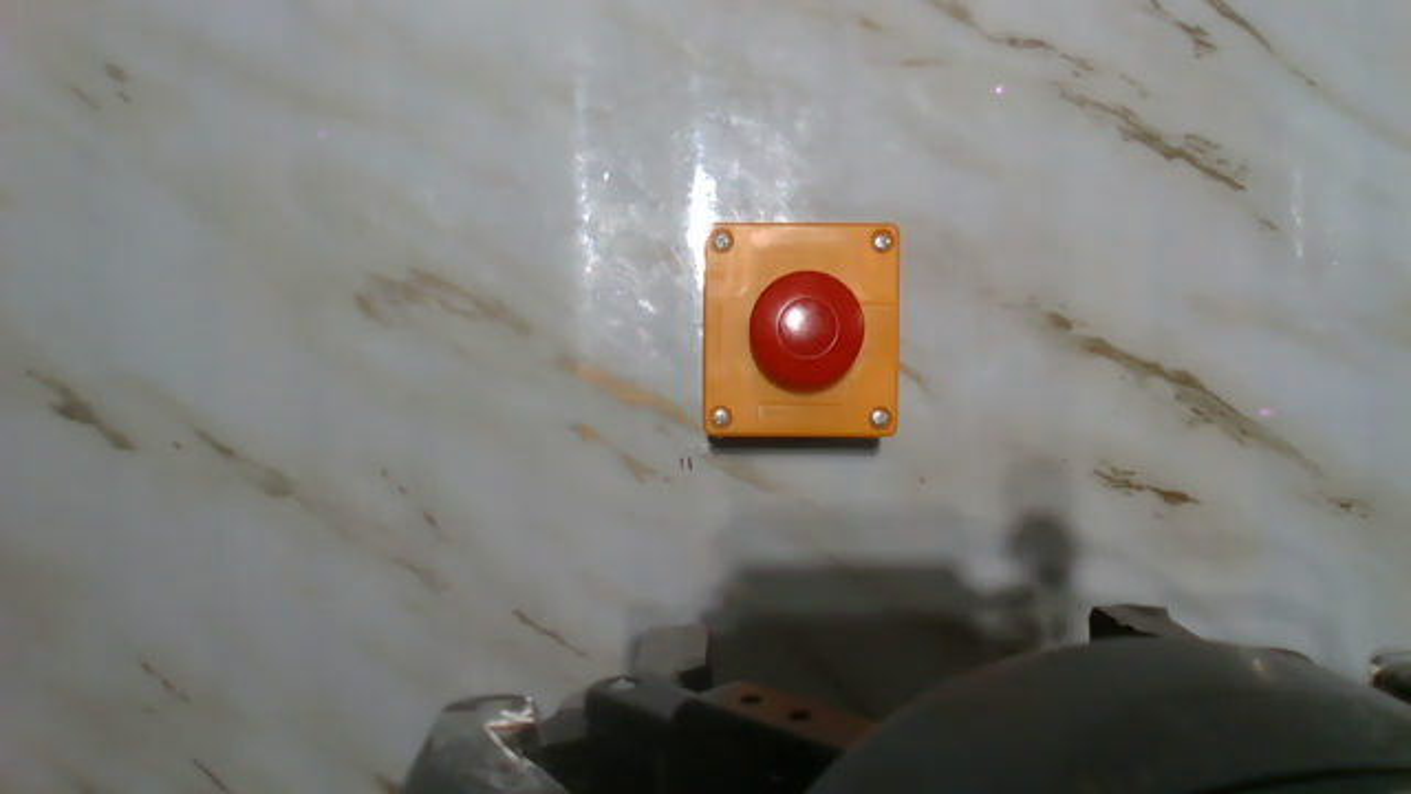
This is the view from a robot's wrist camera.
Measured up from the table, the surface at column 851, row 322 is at 0.084 m.
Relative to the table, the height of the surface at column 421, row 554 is 0.000 m.
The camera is 0.431 m above the table.
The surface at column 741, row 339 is 0.064 m above the table.
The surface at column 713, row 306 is 0.062 m above the table.
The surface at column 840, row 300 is 0.083 m above the table.
